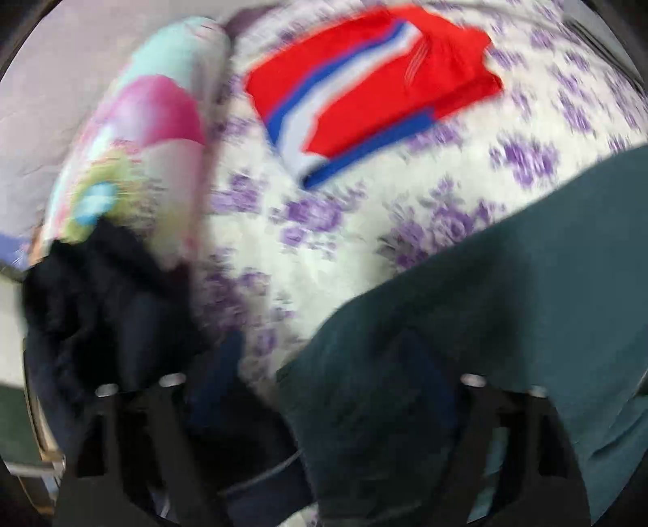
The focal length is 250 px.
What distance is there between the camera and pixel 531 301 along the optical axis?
9.5 cm

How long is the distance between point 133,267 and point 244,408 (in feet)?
0.30

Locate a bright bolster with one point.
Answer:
[134,142]

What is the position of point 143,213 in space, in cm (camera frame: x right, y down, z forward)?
(-11.1, -3.3, 12.4)

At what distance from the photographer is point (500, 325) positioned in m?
0.10

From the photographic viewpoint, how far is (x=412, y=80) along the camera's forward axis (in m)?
0.15

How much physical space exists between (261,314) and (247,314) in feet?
0.03

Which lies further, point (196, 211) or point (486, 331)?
point (196, 211)

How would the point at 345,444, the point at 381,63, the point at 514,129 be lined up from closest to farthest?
the point at 345,444 < the point at 514,129 < the point at 381,63

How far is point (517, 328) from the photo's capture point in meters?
0.09

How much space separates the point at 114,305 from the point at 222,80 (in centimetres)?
32.1

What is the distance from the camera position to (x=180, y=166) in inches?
6.15

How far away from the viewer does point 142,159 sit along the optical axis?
129 mm

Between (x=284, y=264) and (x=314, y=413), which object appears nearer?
(x=314, y=413)

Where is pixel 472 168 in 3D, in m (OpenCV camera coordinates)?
(0.097, -0.062, 0.129)

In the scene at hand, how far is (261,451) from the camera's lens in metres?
0.10

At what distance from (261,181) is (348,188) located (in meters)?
0.07

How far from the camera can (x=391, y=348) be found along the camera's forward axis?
11.3 cm

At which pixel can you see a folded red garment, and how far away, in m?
(373, 93), 0.160 m
